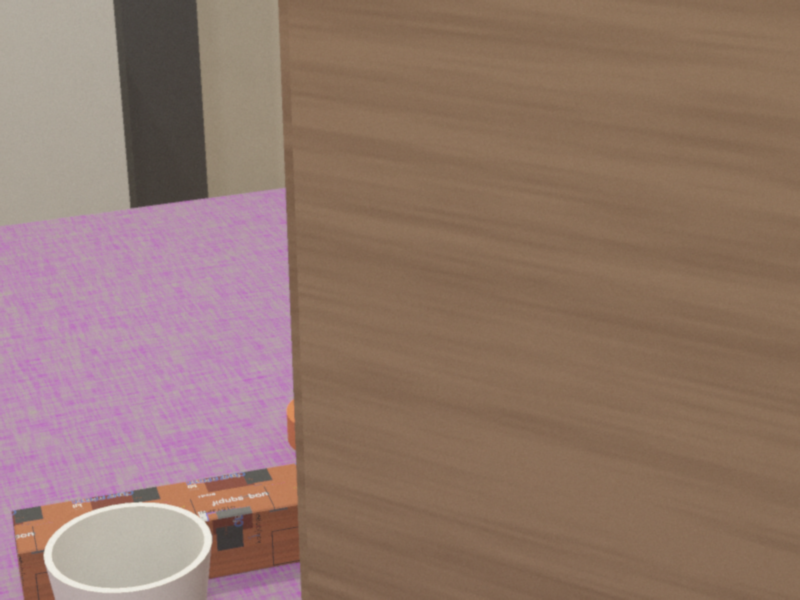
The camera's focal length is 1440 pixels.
The camera is separated from the surface at (646, 566) by fifty-two centimetres.
In camera coordinates, the surface at (218, 535) has a depth of seventy-four centimetres.
The surface at (637, 524) and the surface at (759, 45) are eighteen centimetres apart.
From the lens, the surface at (759, 45) is about forty-four centimetres away.
